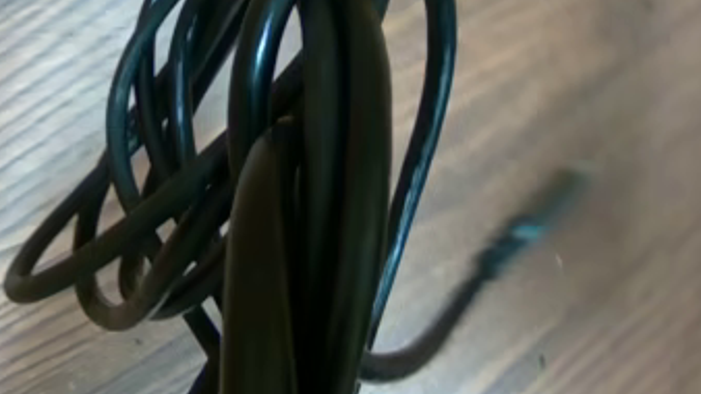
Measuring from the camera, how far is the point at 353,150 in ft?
0.27

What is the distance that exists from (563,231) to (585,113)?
0.06m

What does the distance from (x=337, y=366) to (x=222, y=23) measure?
74 mm

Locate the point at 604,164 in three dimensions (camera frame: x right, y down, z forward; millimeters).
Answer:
(124, -17, 348)

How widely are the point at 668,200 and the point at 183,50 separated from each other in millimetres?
302

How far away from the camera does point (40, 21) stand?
0.880 ft

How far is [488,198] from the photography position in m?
0.33

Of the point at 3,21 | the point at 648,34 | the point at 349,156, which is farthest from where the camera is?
the point at 648,34

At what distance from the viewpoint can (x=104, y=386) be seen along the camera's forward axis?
28.3cm

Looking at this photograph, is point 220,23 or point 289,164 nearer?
point 289,164

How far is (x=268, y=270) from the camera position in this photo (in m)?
0.07

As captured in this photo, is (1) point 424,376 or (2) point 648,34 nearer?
(1) point 424,376

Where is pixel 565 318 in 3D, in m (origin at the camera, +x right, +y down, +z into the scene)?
(0.102, 0.058, 0.345)

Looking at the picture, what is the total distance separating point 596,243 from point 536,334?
5.4 centimetres

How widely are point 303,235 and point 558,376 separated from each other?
29.4 centimetres

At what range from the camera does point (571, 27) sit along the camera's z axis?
0.34m

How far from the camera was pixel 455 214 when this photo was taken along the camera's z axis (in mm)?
326

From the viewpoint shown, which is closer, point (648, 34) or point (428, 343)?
point (428, 343)

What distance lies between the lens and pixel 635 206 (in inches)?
13.92

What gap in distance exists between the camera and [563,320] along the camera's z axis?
344mm

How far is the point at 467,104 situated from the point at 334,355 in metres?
0.26

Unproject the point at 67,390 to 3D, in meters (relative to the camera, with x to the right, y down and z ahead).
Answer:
(-0.119, 0.081, 0.278)

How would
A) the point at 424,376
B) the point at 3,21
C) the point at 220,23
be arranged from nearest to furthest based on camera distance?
the point at 220,23 < the point at 3,21 < the point at 424,376
